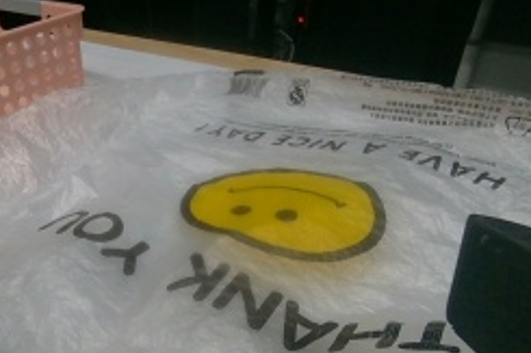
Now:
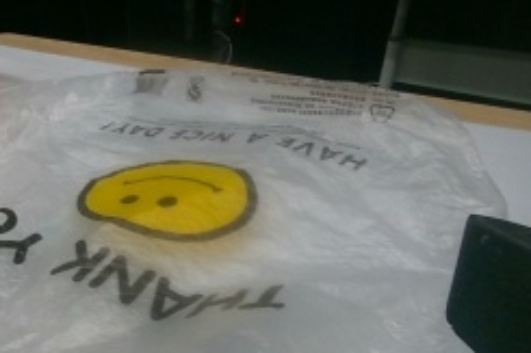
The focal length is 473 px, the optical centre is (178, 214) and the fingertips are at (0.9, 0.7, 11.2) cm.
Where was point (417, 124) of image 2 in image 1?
out of view
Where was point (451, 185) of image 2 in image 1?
out of view
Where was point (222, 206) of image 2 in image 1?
[348, 224]
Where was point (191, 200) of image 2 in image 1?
[313, 215]
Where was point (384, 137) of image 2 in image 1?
[525, 153]
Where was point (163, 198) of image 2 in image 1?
[281, 210]
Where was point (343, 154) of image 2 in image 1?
[477, 171]
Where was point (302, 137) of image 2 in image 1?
[426, 149]
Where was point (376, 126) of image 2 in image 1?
[514, 140]
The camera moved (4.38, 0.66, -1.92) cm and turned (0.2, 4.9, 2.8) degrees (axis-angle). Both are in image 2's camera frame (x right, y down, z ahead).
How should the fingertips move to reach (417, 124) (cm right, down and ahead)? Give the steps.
Match in image 1: out of view, so can't triangulate
Depth by eye ≈ 31.9 cm
Right of the camera = (x - centre x) * depth / focal length = (417 - 178) * 31.9 / 473 = 16.1 cm
Down from the camera = (y - centre y) * depth / focal length = (124 - 214) * 31.9 / 473 = -6.1 cm
From the fingertips = (right, down, depth) - fingertips = (16.1, -6.1, 31.9) - (0.9, 0.7, 11.2) = (15.2, -6.8, 20.7) cm
Between the fingers? no
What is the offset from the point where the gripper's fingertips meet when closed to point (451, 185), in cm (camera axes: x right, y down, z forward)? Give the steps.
Match in image 1: out of view, so can't triangulate
Depth by eye ≈ 27.9 cm
Right of the camera = (x - centre x) * depth / focal length = (451 - 178) * 27.9 / 473 = 16.1 cm
Down from the camera = (y - centre y) * depth / focal length = (185 - 214) * 27.9 / 473 = -1.7 cm
From the fingertips = (right, down, depth) - fingertips = (16.1, -1.7, 27.9) - (0.9, 0.7, 11.2) = (15.2, -2.4, 16.7) cm
Between the fingers? no
